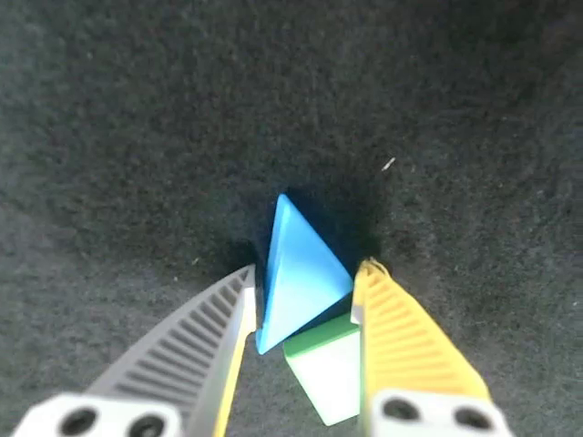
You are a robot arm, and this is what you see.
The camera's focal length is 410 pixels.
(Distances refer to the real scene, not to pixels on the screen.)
spatial distance pixel x=238, y=166 to pixel x=538, y=177	83 millimetres
camera range to the blue triangle at x=301, y=268	108 millimetres
pixel x=190, y=25 vs pixel x=538, y=177 nearer	pixel x=190, y=25
camera depth of pixel x=238, y=166	103 millimetres
line length pixel x=181, y=208 to pixel x=465, y=169	75 millimetres
lens-to-pixel x=209, y=252 distance	111 millimetres
